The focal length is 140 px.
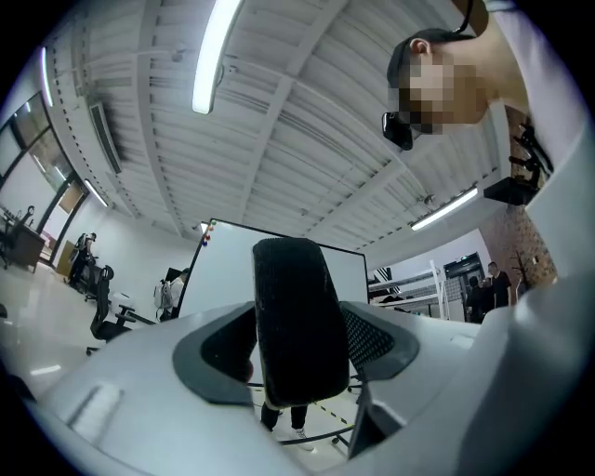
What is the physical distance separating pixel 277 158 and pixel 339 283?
1.668 metres

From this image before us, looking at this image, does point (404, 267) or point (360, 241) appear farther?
point (404, 267)

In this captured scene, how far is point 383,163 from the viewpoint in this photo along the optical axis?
156.4cm

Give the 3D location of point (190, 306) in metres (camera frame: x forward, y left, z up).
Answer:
(0.585, 0.563, -0.369)

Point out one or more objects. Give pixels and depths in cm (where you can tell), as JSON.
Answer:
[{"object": "whiteboard", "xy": [223, 264], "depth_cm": 74.8}, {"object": "eraser", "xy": [298, 320]}]

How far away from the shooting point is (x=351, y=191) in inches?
81.50

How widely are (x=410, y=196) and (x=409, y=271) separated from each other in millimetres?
4329

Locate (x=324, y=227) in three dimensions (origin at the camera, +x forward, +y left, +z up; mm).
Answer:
(2713, -537, 173)

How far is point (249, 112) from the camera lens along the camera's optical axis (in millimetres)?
1200

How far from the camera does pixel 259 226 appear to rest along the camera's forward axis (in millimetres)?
3258

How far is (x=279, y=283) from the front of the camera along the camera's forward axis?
0.095m

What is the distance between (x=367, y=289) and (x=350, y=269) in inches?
8.16

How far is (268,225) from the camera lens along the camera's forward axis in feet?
10.410

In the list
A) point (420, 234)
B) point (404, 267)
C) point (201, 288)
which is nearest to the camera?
point (201, 288)

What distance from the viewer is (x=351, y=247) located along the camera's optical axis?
3.744m

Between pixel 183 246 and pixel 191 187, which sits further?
pixel 183 246

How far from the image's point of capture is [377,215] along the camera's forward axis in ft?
8.065

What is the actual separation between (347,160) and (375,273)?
16.567 ft
